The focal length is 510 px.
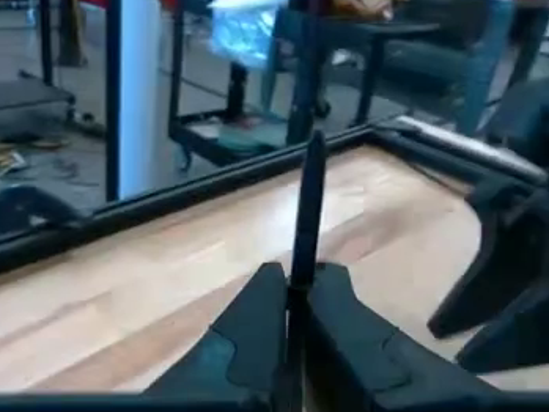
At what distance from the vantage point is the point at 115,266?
38.0 centimetres

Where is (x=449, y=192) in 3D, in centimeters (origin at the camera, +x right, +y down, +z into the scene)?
(20.2, -1.6, 60.7)

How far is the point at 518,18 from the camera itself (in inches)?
86.41

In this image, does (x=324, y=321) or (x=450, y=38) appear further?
(x=450, y=38)

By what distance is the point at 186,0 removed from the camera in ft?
6.87

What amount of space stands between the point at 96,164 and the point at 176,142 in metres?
0.38

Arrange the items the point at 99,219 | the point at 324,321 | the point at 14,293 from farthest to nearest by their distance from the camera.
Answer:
1. the point at 99,219
2. the point at 14,293
3. the point at 324,321

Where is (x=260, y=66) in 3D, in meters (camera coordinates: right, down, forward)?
(-0.057, -0.525, 1.912)

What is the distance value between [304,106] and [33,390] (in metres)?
1.61

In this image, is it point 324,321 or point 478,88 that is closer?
point 324,321

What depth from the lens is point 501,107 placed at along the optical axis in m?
0.24

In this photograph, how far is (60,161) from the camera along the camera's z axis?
229.6 cm

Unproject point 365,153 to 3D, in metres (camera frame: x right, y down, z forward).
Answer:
(0.119, -0.070, 0.679)

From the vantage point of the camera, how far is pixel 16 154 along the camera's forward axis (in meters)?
2.28

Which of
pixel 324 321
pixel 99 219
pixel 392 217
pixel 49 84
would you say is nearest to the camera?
pixel 324 321

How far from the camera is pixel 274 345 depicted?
7.0 cm

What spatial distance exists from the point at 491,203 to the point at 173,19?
220.7 cm

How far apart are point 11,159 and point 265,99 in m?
1.20

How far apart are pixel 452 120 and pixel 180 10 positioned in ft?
4.35

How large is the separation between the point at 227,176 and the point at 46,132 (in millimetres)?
2365

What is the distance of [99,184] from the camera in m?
2.14

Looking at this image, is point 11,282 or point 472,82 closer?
point 11,282

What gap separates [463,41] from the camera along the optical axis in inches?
89.78
